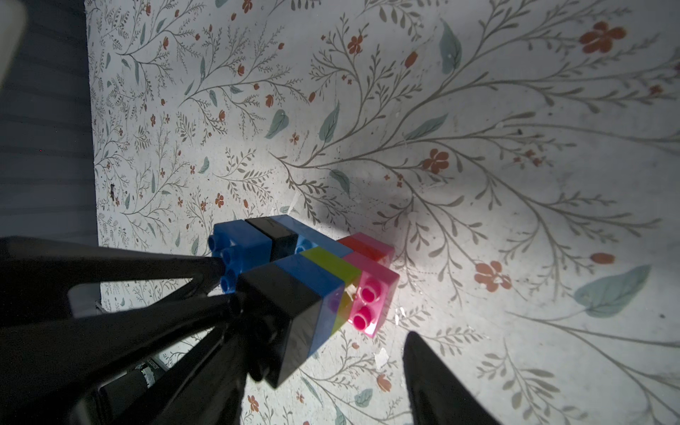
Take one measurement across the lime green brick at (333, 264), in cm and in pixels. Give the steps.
Physical span ≈ 3.0 cm
Edge pixels: (312, 248), (358, 282)
Span in pixels = √((358 - 312)² + (282 - 248)²) = 57 px
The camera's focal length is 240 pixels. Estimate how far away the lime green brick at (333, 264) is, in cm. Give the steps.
Depth = focal length × physical span / span in pixels = 240 × 3.0 / 57 = 12.6 cm
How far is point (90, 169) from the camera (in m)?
0.532
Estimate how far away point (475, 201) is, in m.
0.151
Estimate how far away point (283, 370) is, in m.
0.089
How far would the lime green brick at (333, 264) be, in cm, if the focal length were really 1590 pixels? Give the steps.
Depth = focal length × physical span / span in pixels = 1590 × 3.0 / 57 = 83.7 cm
